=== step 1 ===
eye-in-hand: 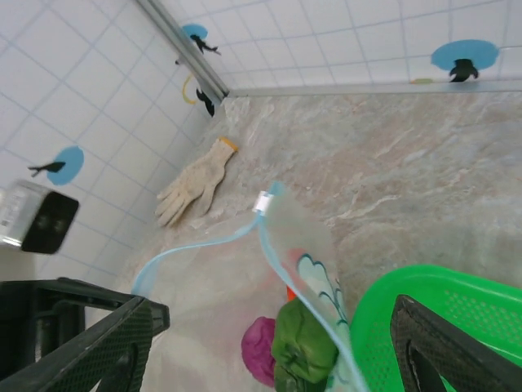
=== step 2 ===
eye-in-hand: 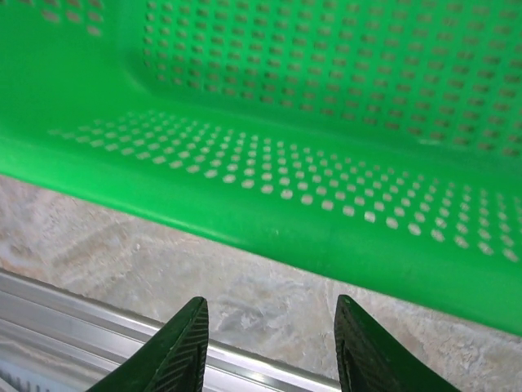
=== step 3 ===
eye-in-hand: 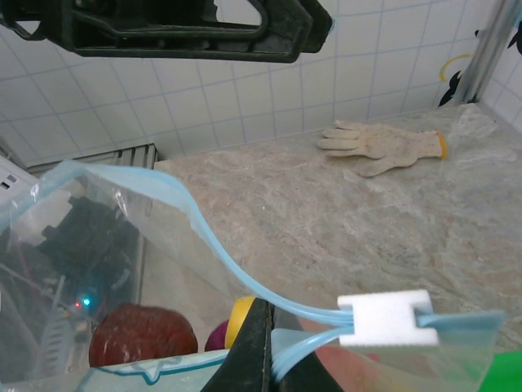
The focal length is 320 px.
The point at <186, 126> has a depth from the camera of 27.1 in.
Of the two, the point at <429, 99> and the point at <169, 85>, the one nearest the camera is the point at <169, 85>.
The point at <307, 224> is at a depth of 20.7 in.
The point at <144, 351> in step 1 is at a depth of 3.6 in.
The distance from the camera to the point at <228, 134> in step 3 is 28.4 in.
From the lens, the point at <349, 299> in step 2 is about 3.5 in away.
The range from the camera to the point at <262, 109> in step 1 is 28.3 in.
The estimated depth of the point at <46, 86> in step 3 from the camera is 22.5 in.
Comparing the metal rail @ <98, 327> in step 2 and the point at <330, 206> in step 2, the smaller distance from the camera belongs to the point at <330, 206> in step 2.
